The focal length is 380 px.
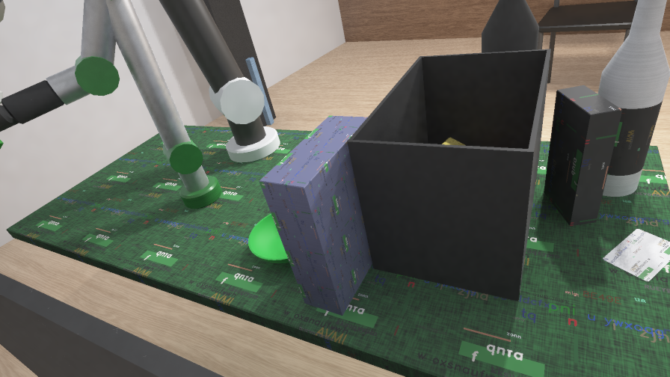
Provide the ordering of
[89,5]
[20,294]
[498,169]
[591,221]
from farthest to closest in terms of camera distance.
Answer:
1. [89,5]
2. [591,221]
3. [20,294]
4. [498,169]

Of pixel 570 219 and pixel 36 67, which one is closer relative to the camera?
pixel 570 219

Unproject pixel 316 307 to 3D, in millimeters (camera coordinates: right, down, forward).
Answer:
(-26, 168, 542)

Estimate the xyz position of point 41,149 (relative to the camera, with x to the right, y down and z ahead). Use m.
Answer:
(-1.725, -0.231, 2.250)

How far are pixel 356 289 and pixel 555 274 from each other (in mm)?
268

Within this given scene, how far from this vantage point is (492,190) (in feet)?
1.342

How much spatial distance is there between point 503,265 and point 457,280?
7.1 cm

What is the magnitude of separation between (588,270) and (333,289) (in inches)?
13.22

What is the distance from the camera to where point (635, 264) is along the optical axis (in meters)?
0.495

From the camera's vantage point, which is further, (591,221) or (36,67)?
(36,67)

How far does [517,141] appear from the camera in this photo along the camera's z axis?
67.0 centimetres

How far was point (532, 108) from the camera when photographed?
62.7 centimetres

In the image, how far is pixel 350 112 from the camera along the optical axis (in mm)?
2733

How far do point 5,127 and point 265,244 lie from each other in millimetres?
466

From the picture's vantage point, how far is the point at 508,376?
41.5 centimetres

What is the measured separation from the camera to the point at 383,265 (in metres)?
0.565

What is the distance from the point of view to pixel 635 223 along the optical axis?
1.809 feet

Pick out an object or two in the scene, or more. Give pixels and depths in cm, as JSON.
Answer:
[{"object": "card", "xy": [641, 254], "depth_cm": 50.6}, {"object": "box", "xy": [321, 215], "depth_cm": 43.9}]
